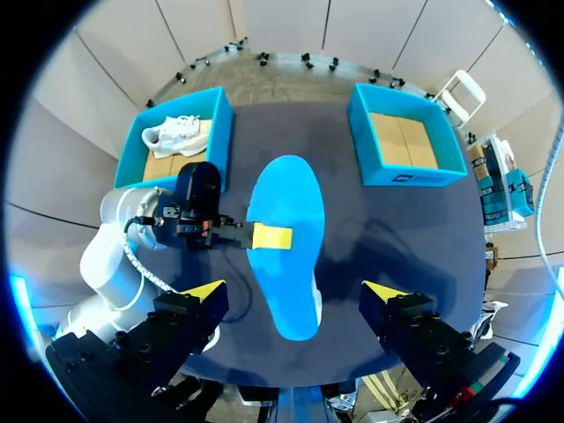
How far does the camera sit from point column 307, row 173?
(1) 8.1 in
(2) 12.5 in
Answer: 1
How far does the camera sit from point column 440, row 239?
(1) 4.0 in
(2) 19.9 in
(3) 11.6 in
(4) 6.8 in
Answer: 2
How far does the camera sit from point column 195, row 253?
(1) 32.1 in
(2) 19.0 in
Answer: 2
